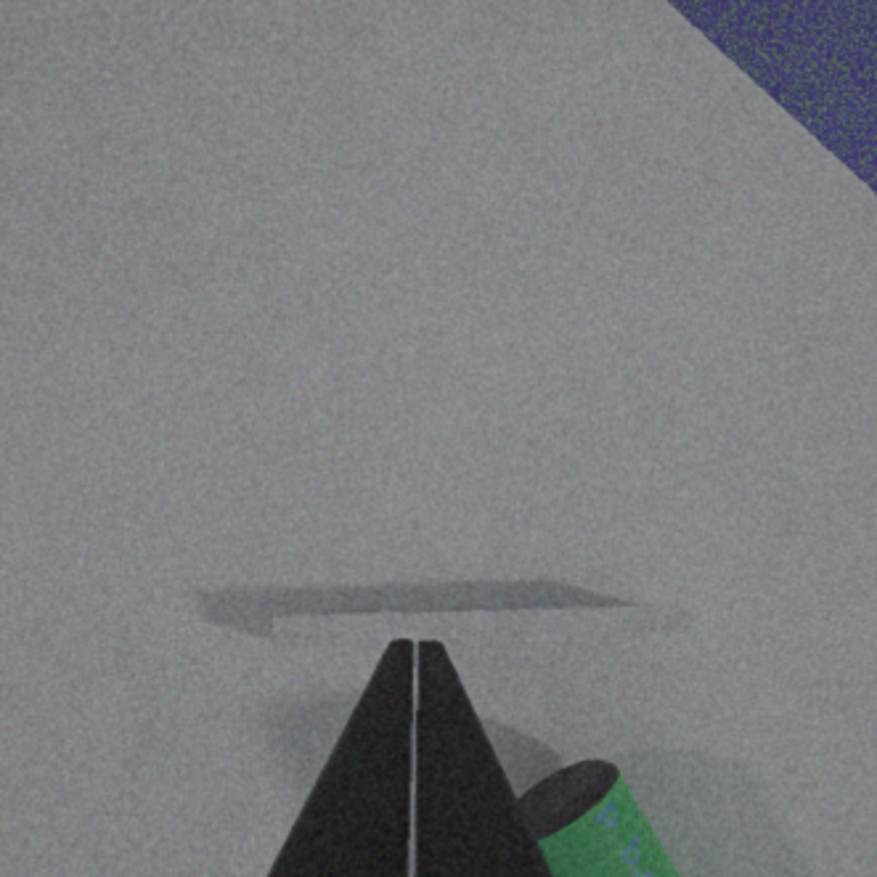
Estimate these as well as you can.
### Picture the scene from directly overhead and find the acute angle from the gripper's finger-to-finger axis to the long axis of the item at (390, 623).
3°.

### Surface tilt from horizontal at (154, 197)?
0°.

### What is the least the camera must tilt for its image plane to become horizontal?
9°.

